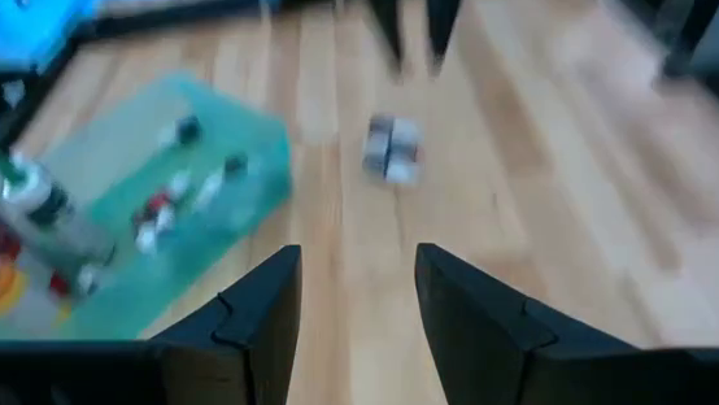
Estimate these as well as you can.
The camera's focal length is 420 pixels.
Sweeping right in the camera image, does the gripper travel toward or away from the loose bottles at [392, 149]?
Toward

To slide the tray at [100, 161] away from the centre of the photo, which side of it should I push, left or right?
Right

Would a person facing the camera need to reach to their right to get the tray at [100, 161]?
Yes

